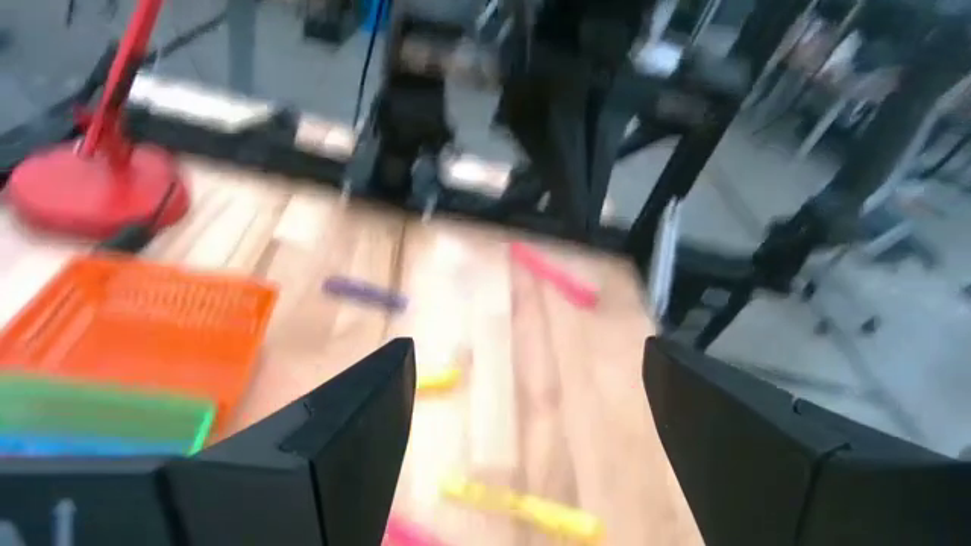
Q1. How far is the purple marker seen at (364,293) laterally from where the fingertips are, in inches? No need to be exact. Reply in plain English.
A1. The side offset from the fingertips to the purple marker seen at (364,293) works out to 6 inches left.

Q2. how far do the fingers have to go forward to get to the yellow marker seen at (513,508)
Measure in inches. No need to be exact. Reply in plain English.
A2. The remaining forward travel before the fingers are even with the yellow marker seen at (513,508) is 8 inches.

Q3. How far is the green bin seen at (91,413) from the end of the gripper fingers, in inches? No need to be exact. Reply in plain English.
A3. Distance from the fingertips to the green bin seen at (91,413): 13 inches.

Q4. Please tell me the depth of the orange bin seen at (144,328) as seen from the camera. Measure in inches. No need to be exact. Reply in plain English.
A4. From the lens, the orange bin seen at (144,328) is about 16 inches away.

Q5. In the left-right direction, how far is the orange bin seen at (144,328) from the fingers, in inches? No need to be exact. Reply in plain English.
A5. To line the gripper up with the orange bin seen at (144,328), it needs to move 12 inches left.

